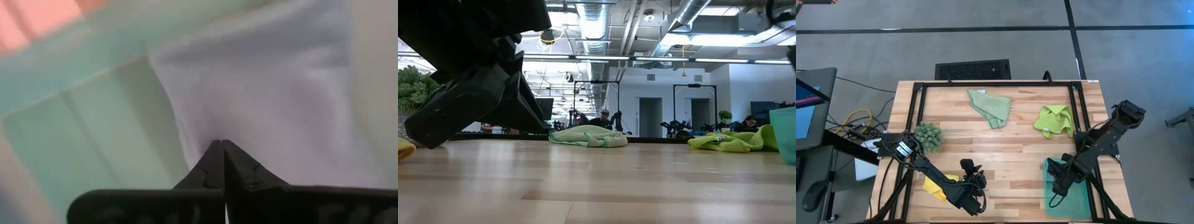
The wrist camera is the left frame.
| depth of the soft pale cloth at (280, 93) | 11.9 centimeters |
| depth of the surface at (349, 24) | 10.7 centimeters |
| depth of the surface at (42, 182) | 15.7 centimeters |
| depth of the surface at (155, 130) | 13.5 centimeters |
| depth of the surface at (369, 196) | 3.5 centimeters |
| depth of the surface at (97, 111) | 13.6 centimeters |
